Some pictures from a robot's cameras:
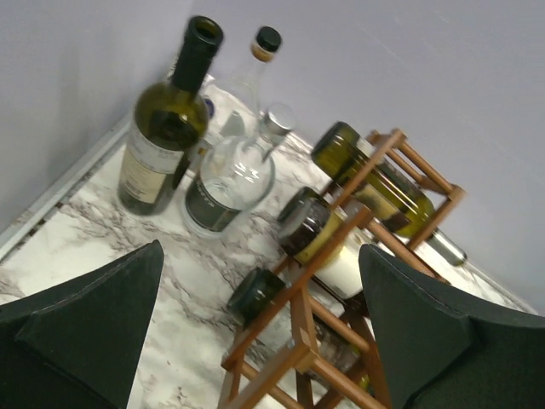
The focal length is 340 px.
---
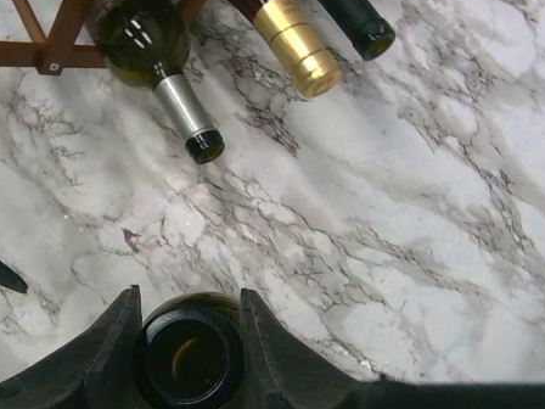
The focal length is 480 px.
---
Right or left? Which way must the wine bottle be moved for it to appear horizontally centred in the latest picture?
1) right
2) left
1
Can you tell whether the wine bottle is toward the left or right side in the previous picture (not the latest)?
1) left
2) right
2
